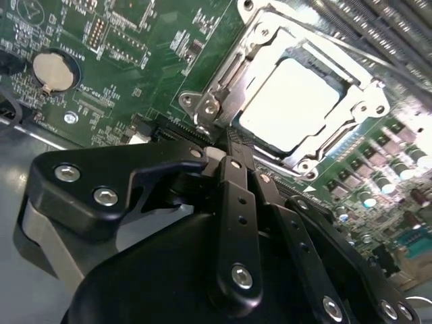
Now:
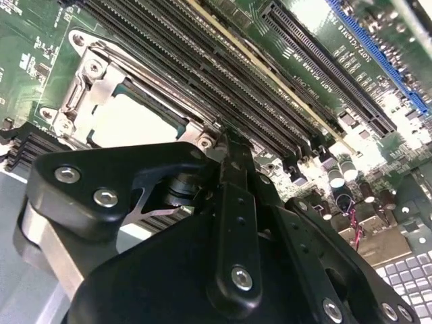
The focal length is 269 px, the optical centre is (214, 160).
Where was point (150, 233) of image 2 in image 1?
hidden
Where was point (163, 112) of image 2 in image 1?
[327, 75]
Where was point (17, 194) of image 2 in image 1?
hidden
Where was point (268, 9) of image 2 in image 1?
out of view
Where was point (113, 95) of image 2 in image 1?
[277, 63]
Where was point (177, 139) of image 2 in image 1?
[335, 107]
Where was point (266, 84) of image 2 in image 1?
out of view
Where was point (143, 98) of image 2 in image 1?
[308, 62]
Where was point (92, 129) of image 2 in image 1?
[241, 110]
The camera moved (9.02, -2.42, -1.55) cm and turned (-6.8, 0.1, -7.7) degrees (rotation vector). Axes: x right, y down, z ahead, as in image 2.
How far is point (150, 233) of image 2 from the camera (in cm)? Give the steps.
Match in image 1: hidden, so can't triangulate
Estimated depth ≈ 22.8 cm
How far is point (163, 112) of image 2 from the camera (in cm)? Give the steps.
Match in image 1: (327, 75)
Lens distortion: small
With the camera's turn undone = (327, 75) rotated by (6.8, -0.1, 7.7) degrees = (344, 55)
Shift in x = 344 - 163 = 181 px
Pixels from centre = 344 - 214 = 130 px
Depth = (focal length × move right - pixels from centre × move ahead) / shift = (269 × 9.02 - 130 × (-1.55)) / 181 = (2426.38 - (-201.5)) / 181 = 2627.88 / 181 = 14.5 cm
